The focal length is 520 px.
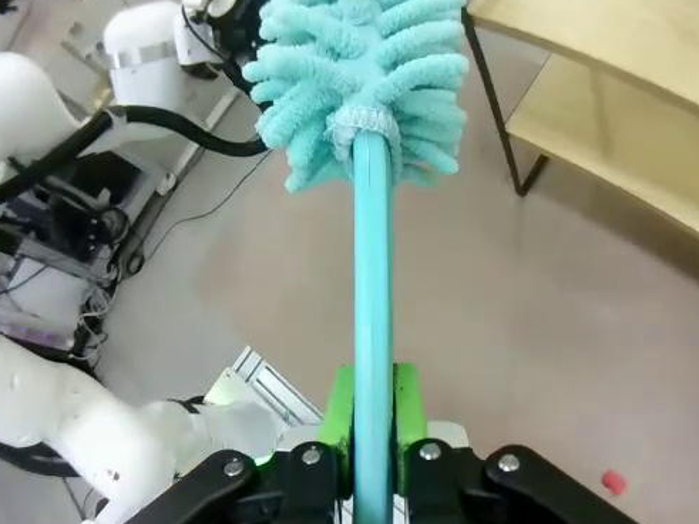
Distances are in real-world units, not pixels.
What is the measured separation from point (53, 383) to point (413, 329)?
0.450 metres

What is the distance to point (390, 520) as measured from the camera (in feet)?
0.373

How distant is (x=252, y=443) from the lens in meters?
0.791

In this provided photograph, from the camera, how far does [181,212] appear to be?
2118 mm

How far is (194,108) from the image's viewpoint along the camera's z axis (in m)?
2.267

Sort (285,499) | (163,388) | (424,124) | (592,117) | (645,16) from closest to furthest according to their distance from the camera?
(285,499)
(424,124)
(645,16)
(592,117)
(163,388)

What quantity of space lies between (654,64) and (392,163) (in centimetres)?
27.2

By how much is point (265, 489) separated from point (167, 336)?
1994 mm

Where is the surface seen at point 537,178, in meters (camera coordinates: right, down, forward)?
(0.253, -0.111, 0.657)

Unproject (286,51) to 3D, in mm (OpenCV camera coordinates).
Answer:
(-16, -55, 127)

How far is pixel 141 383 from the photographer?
76.49 inches

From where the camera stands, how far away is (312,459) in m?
0.104

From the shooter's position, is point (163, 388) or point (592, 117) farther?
point (163, 388)

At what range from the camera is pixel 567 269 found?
0.606 meters

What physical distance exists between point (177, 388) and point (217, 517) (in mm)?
1923

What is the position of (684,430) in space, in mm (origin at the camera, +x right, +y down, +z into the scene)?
(388, 200, 488)

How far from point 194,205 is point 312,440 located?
2102 millimetres

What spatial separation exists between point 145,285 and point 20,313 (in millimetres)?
605

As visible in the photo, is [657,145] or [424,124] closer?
[424,124]

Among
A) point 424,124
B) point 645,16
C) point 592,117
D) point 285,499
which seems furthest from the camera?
point 592,117

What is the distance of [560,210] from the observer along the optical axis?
2.070 feet

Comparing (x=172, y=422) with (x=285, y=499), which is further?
(x=172, y=422)

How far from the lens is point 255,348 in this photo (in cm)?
75.2
